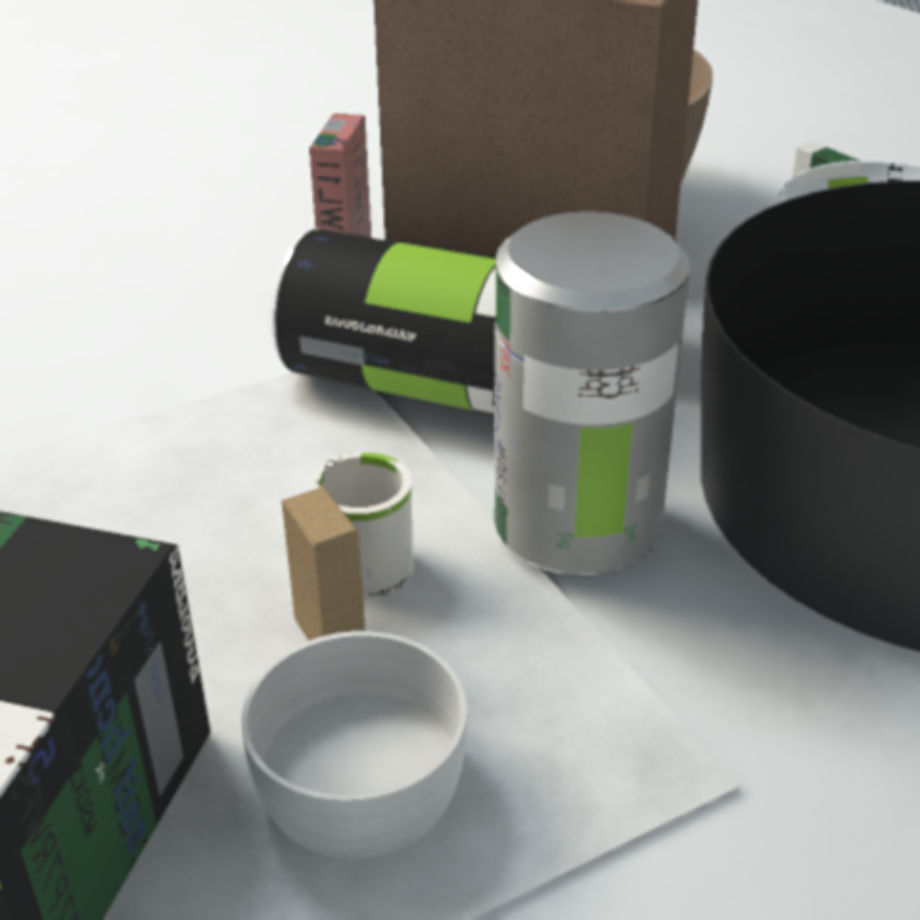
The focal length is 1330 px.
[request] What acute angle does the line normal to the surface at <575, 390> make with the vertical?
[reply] approximately 90°
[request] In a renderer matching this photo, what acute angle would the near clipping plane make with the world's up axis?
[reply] approximately 37°
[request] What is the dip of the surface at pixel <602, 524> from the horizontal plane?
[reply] approximately 90°
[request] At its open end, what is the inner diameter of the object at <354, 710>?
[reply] approximately 6 cm
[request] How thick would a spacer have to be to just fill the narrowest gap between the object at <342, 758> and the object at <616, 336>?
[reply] approximately 8 cm
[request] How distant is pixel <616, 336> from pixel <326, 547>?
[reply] approximately 12 cm
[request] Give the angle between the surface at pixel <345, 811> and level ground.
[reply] approximately 89°
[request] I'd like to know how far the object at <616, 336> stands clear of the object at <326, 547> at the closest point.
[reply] approximately 7 cm
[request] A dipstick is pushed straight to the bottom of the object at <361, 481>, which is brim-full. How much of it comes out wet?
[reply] approximately 4 cm
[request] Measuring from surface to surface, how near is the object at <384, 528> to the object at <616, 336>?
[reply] approximately 3 cm
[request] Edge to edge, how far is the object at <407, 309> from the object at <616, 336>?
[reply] approximately 2 cm
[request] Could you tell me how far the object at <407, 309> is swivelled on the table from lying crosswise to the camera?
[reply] approximately 21°
